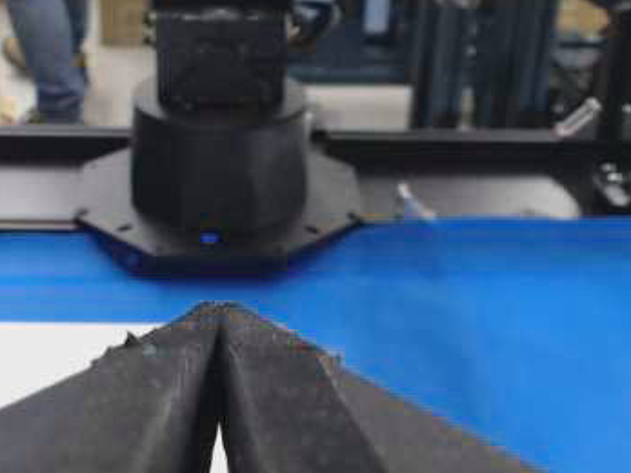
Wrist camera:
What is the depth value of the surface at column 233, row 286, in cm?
The surface at column 233, row 286 sits about 72.7 cm away.
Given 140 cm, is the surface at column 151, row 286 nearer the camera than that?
yes
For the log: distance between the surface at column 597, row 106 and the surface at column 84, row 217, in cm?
About 43.2 cm, straight-line.
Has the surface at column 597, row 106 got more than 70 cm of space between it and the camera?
yes
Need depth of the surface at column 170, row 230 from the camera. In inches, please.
Maybe 29.6 in.
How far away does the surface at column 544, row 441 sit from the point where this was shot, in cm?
I'd estimate 12.9 cm.
